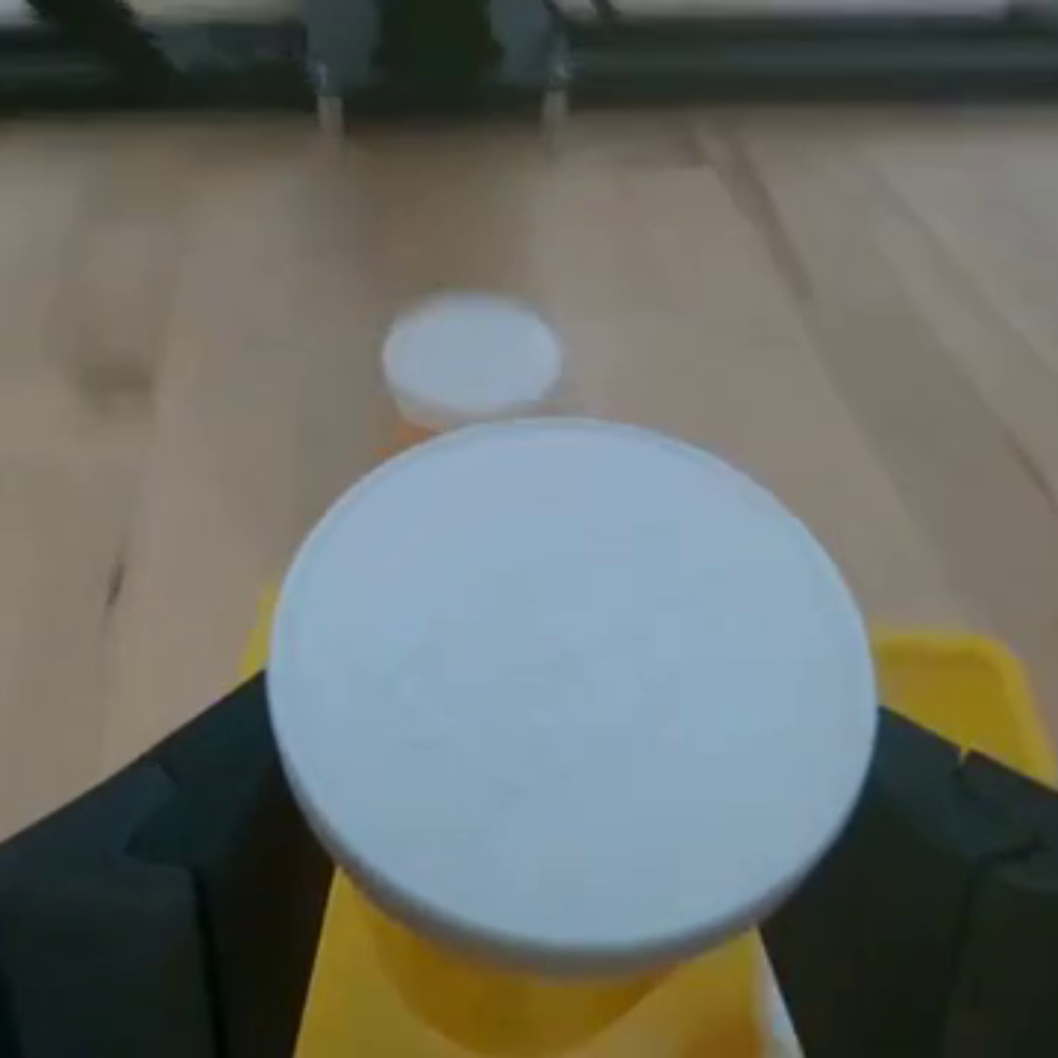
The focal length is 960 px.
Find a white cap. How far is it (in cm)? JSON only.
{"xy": [571, 677], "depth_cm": 7.1}
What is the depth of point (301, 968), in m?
0.08
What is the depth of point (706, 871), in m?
0.06
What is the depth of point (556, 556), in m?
0.08
